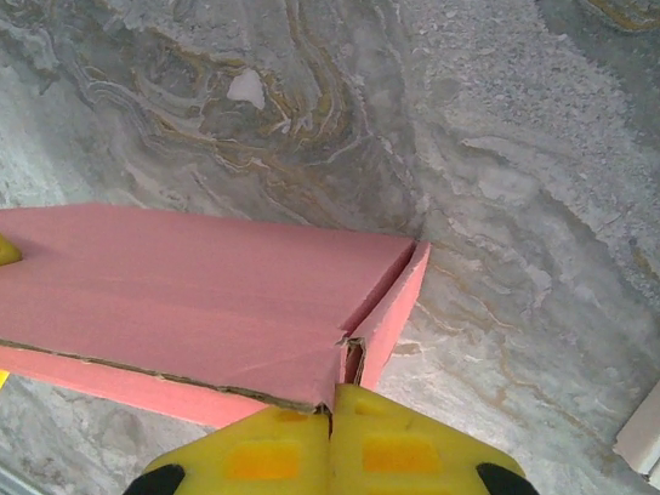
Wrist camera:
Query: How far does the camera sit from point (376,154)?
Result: 0.223 m
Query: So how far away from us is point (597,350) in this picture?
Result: 0.208 m
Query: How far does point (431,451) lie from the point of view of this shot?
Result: 0.070 m
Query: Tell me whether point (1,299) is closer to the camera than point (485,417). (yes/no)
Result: Yes
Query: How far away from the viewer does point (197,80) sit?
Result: 0.244 m
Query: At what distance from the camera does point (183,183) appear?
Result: 0.255 m
